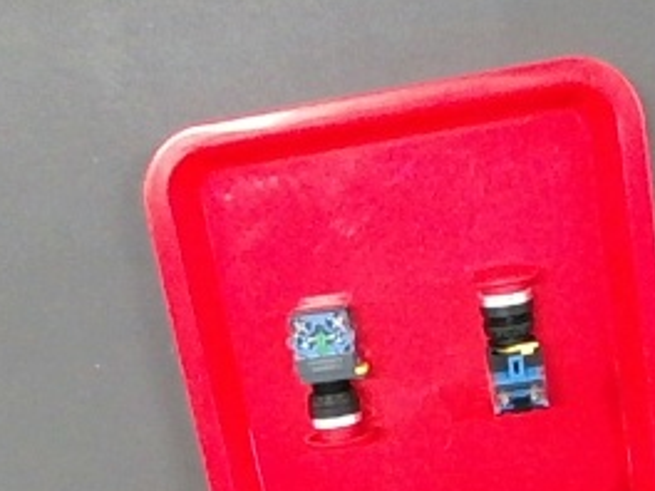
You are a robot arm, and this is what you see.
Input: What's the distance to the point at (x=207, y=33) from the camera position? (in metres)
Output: 0.544
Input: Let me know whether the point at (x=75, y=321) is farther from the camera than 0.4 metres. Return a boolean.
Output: true
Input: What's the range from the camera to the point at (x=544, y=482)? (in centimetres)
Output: 55.0
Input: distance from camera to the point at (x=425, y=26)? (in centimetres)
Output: 53.4
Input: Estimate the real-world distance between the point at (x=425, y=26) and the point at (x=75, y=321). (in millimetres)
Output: 256
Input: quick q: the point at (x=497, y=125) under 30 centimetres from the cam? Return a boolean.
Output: false
